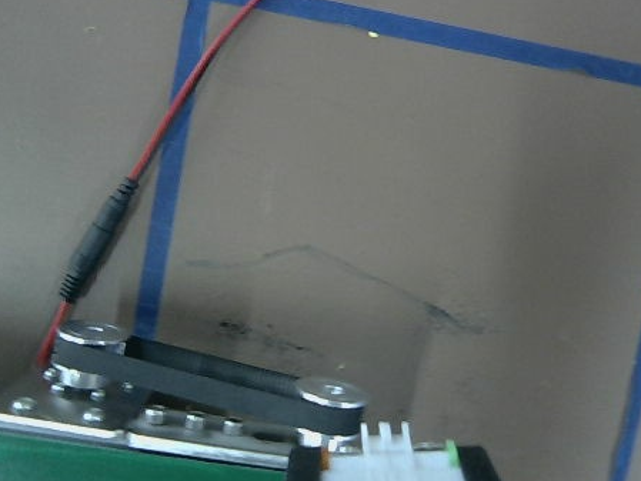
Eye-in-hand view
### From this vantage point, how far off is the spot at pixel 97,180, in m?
0.291 meters.

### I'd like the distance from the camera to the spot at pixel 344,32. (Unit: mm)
291 millimeters.

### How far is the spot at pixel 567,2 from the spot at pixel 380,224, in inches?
5.2 inches.

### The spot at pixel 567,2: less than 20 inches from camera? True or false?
True.

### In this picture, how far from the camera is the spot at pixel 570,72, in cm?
30.0 centimeters.

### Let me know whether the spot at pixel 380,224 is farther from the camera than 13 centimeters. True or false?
True.

